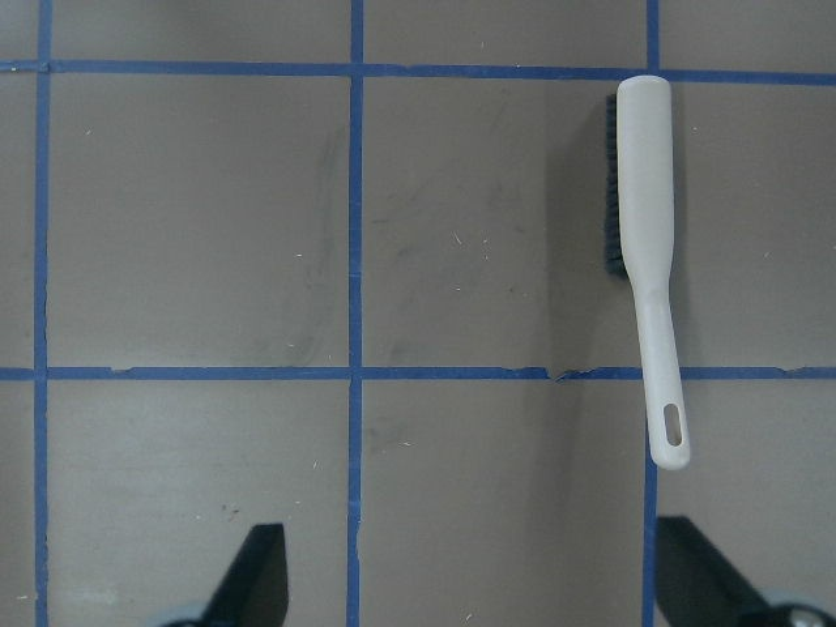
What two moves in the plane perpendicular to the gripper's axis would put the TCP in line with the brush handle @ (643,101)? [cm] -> Right: 14.2 centimetres; up: 18.0 centimetres
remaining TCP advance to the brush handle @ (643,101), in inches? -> 11.3 inches
